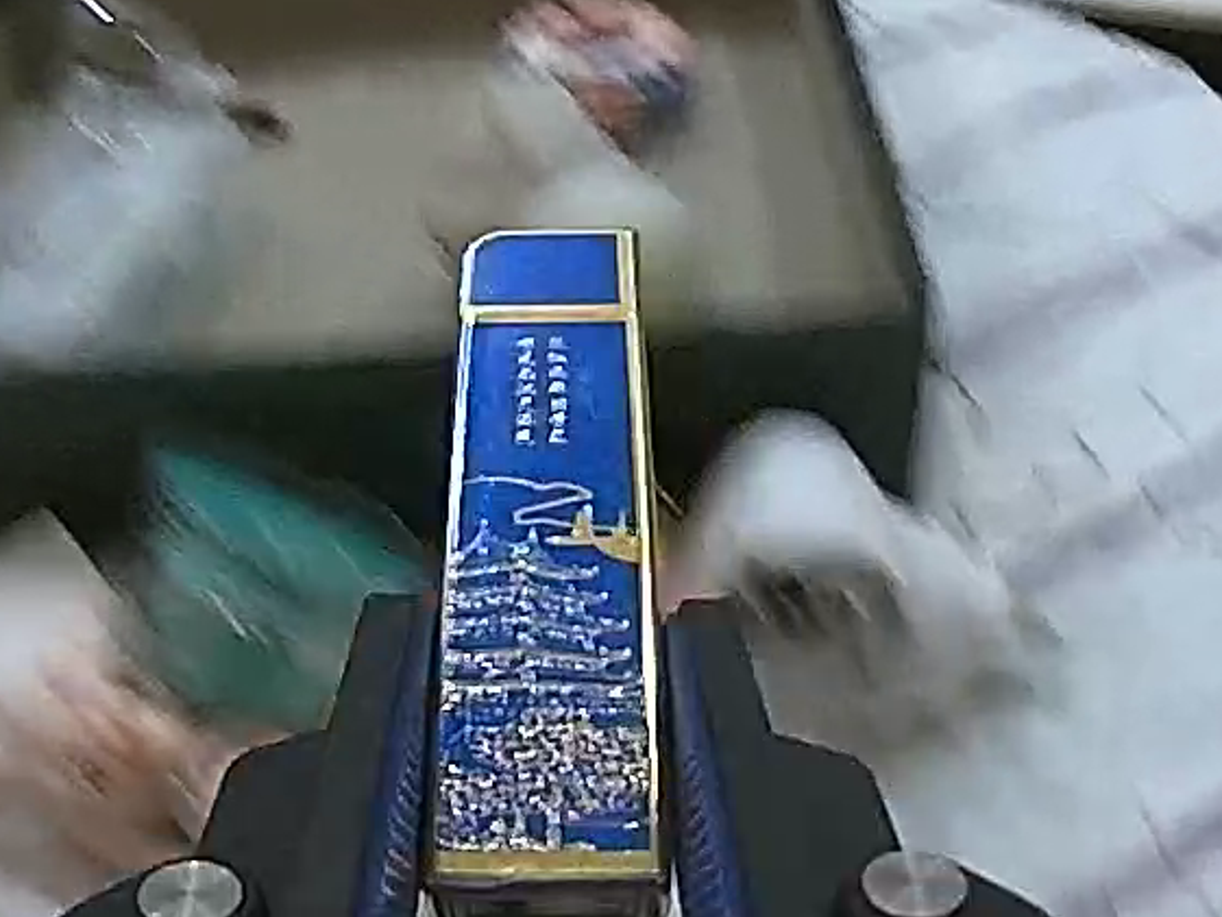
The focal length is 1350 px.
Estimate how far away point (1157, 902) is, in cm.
18.8
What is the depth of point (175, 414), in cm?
24.9
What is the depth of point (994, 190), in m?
0.336
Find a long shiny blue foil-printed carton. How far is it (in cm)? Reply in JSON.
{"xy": [543, 754], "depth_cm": 10.1}
